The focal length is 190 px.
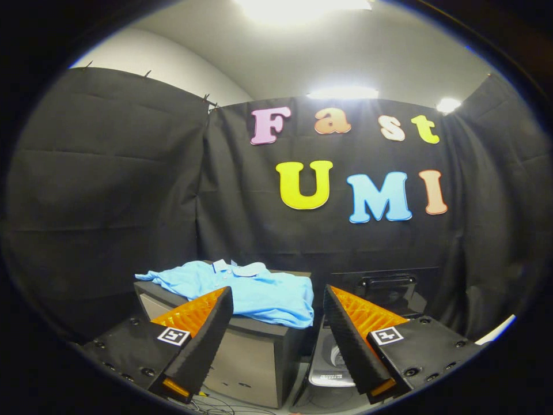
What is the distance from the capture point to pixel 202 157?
1.09 meters

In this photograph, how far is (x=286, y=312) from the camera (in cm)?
25.7

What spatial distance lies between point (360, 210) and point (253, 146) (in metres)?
0.78

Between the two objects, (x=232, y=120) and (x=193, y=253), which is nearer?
(x=193, y=253)

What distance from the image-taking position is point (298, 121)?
1110 mm

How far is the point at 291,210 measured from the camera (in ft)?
3.47

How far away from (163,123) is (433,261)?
1.80m

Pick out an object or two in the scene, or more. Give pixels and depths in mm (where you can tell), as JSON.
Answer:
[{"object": "light blue polo shirt", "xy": [249, 290], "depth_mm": 339}, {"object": "grey box-like stand", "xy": [254, 357]}, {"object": "pale strip", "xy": [496, 330]}, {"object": "washing machine", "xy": [332, 360]}]

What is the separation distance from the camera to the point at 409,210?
0.85m

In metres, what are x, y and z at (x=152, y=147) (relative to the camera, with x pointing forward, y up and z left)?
(0.787, 0.369, 0.648)

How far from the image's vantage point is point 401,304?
0.40 metres

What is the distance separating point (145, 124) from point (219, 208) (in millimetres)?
717

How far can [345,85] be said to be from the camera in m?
1.98

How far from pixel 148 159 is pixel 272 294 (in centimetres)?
91.4

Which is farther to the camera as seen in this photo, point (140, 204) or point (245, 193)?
point (245, 193)

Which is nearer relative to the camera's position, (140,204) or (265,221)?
(140,204)

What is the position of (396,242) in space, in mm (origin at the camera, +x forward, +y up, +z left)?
(854, -213, -644)

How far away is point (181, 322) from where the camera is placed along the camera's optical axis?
0.08 m
